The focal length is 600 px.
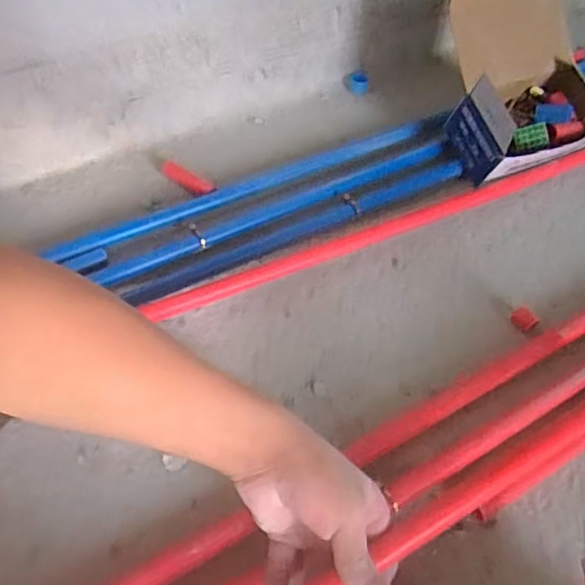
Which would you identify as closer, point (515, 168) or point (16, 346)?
point (16, 346)

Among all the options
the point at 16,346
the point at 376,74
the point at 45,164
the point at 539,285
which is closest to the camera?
the point at 16,346

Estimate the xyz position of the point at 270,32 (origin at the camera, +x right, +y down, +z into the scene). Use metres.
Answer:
(-0.029, -0.349, 0.805)

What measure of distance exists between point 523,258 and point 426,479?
1.019ft

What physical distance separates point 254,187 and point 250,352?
0.24 metres

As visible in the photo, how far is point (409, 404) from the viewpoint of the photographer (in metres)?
0.56

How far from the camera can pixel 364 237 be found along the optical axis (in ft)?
2.17

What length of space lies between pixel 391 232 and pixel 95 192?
0.37 metres

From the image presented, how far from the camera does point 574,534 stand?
19.00 inches

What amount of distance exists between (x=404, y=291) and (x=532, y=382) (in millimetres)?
163

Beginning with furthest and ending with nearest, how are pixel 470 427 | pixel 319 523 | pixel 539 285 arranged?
pixel 539 285, pixel 470 427, pixel 319 523

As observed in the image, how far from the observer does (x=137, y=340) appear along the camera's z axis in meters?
0.37

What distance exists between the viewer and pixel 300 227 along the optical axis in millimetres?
699

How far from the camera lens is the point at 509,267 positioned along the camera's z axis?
68.3cm

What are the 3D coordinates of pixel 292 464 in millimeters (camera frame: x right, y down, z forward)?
(0, 116, 406)

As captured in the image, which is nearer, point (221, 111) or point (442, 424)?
point (442, 424)

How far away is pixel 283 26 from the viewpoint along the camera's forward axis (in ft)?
2.66

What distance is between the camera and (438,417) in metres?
0.54

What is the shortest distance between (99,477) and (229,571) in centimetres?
14.8

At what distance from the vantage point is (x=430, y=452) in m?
0.53

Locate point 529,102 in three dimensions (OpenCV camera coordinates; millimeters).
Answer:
(310, -249, 774)

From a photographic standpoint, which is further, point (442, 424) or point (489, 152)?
point (489, 152)

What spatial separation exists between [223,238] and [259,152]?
24.1 centimetres
